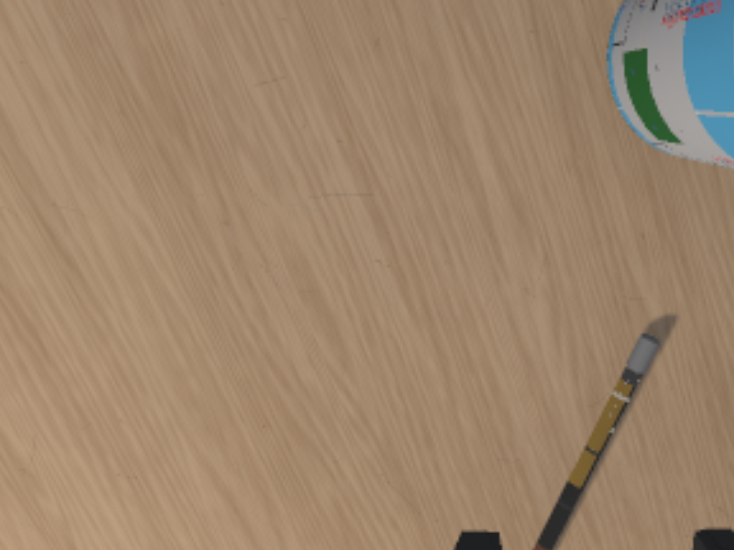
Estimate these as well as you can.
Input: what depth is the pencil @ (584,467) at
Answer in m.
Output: 0.277 metres
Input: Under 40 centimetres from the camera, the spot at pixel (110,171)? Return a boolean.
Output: True
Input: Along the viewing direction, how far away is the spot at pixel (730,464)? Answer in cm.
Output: 28.2 centimetres
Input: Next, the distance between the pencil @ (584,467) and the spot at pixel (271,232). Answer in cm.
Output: 15.7 centimetres
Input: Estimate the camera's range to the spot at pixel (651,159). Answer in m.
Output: 0.252 metres
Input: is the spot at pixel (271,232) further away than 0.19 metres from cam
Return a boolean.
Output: True
